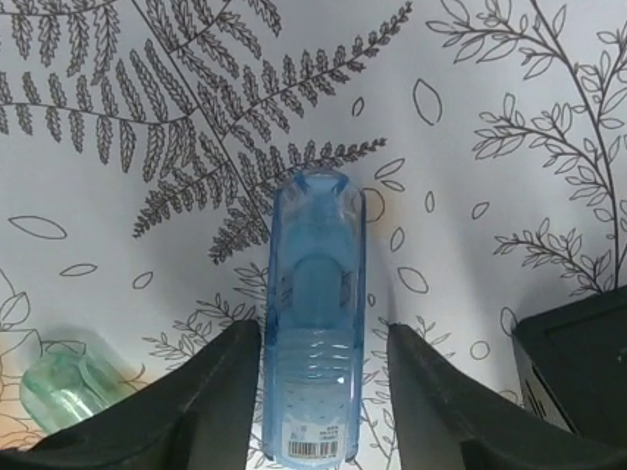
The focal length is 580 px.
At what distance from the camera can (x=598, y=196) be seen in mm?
141

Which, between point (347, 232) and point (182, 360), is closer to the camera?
point (347, 232)

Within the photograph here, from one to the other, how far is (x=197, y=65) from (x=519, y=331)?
0.105 metres

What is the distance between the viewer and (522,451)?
0.222 ft

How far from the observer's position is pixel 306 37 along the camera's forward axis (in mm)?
120

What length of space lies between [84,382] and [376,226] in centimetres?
8.3

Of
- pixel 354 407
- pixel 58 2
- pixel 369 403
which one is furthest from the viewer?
pixel 369 403

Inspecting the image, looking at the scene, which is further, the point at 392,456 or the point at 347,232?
the point at 392,456

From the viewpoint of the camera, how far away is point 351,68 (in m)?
0.124

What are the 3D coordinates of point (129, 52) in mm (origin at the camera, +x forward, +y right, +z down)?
(119, -37, -37)

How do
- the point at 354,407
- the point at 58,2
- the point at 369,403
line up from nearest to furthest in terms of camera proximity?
1. the point at 58,2
2. the point at 354,407
3. the point at 369,403

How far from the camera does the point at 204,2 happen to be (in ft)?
0.381

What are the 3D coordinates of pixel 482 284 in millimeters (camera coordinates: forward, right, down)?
(149, 44, 13)

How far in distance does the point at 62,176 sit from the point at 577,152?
0.388 ft

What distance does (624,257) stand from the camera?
5.86 inches

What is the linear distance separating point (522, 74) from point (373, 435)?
109 mm

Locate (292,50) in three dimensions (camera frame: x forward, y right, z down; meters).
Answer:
(0.121, -0.004, -0.038)

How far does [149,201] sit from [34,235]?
28 millimetres

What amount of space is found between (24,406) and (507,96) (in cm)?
13.8

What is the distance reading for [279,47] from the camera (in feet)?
0.396

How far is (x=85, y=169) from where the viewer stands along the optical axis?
0.129 m

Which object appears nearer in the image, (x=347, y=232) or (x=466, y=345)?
(x=347, y=232)

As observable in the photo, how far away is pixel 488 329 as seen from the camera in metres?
0.156
